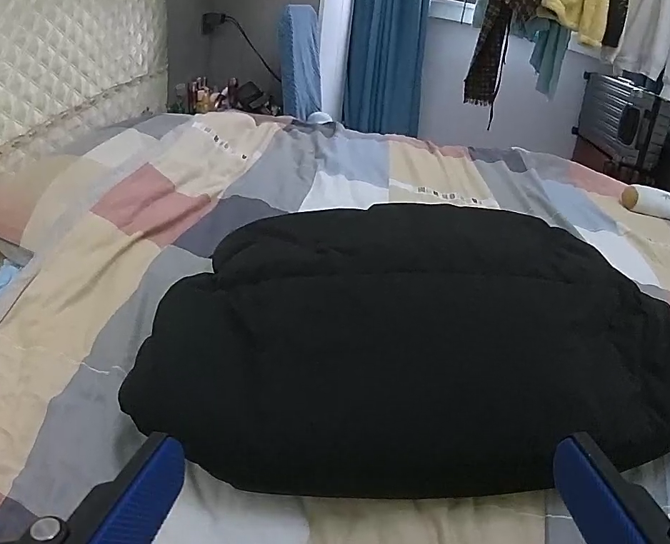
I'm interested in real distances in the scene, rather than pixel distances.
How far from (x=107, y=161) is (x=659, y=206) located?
126.5cm

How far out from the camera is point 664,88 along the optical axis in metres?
1.176

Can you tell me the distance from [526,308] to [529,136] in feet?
7.792

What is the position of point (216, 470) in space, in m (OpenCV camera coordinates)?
(-0.094, 0.150, 0.305)

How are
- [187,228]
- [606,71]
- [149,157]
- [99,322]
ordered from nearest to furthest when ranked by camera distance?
[99,322] → [187,228] → [149,157] → [606,71]

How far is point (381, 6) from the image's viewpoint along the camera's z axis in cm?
196.9

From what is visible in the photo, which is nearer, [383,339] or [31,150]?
[383,339]

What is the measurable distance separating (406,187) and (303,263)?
0.556m

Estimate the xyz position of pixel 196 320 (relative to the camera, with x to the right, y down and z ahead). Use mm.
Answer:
(-115, 38, 350)

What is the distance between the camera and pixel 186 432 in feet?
0.973

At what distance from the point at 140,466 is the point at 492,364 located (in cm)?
28.1

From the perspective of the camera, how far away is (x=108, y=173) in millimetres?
718

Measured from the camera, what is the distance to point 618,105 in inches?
67.69

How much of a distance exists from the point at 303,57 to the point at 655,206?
112.2cm

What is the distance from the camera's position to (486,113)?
231.2 cm

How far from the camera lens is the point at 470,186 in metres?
0.910

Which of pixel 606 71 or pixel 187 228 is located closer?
pixel 187 228

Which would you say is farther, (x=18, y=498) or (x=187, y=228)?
(x=187, y=228)

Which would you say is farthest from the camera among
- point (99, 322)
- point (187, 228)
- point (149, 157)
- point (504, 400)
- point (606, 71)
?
point (606, 71)

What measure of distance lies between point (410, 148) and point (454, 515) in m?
0.899

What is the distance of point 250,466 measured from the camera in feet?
0.979

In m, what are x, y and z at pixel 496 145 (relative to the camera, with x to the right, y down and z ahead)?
(0.934, -0.764, 2.404)

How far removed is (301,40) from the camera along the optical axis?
49.37 inches
